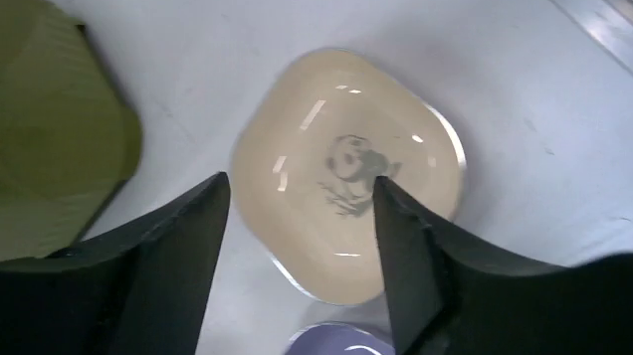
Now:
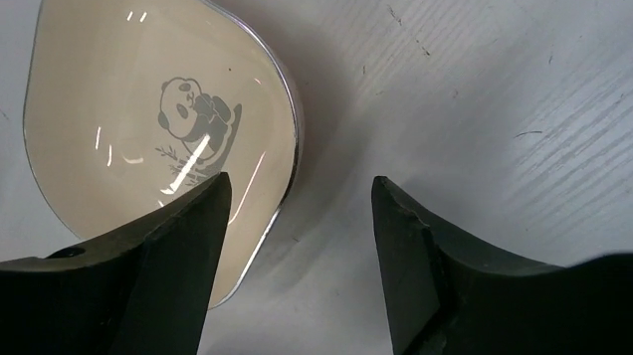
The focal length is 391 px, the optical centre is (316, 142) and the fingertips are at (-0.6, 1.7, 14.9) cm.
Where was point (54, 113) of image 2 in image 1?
[256, 142]
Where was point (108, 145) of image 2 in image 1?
[284, 174]
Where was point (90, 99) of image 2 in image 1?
[283, 138]
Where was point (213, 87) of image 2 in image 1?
[380, 146]
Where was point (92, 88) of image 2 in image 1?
[287, 130]
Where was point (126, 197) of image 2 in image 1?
[283, 213]
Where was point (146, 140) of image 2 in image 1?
[311, 175]
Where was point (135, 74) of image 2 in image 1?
[320, 127]
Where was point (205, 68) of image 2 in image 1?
[377, 132]
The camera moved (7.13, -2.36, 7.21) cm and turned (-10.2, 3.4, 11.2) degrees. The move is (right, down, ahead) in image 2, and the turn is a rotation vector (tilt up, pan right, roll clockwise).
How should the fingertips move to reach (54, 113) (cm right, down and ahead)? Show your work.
In image 1: (256, 142)
Lens distortion: small
With the camera's turn undone = (256, 142) rotated by (10.2, -3.4, -11.2) degrees = (225, 86)
Disparity in x = 225 − 54 = 171 px
Pixels from centre = 225 − 316 = -91 px
Depth = (focal length × move right − pixels from centre × move ahead) ÷ disparity = (391 × 7.13 − (-91) × 7.21) ÷ 171 = (2787.83 − (-656.11)) ÷ 171 = 3443.94 ÷ 171 = 20.1 cm
Right of the camera ≈ -13.7 cm
Down from the camera ≈ -1.5 cm
From the fingertips = (right, down, depth) − fingertips = (-13.7, -1.5, 20.1) − (-0.6, 1.7, 14.9) = (-13.1, -3.2, 5.2) cm
Between the fingers? no
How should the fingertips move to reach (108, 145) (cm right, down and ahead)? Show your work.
In image 1: (284, 174)
Lens distortion: small
With the camera's turn undone = (284, 174) rotated by (10.2, -3.4, -11.2) degrees = (261, 113)
Disparity in x = 261 − 108 = 153 px
Pixels from centre = 261 − 316 = -55 px
Depth = (focal length × move right − pixels from centre × move ahead) ÷ disparity = (391 × 7.13 − (-55) × 7.21) ÷ 153 = (2787.83 − (-396.55)) ÷ 153 = 3184.38 ÷ 153 = 20.8 cm
Right of the camera = (x − centre x) × depth ÷ focal length = (108 − 316) × 20.8 ÷ 391 = -11.1 cm
Down from the camera = (y − centre y) × depth ÷ focal length = (145 − 142) × 20.8 ÷ 391 = 0.2 cm
From the fingertips = (right, down, depth) − fingertips = (-11.1, 0.2, 20.8) − (-0.6, 1.7, 14.9) = (-10.5, -1.5, 5.9) cm
Between the fingers? no
